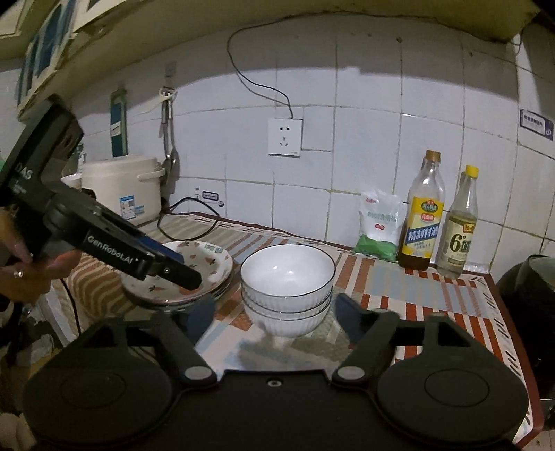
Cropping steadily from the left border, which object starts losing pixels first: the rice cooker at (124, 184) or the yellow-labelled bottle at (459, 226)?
the rice cooker
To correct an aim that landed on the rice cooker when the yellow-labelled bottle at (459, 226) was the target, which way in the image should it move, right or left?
right
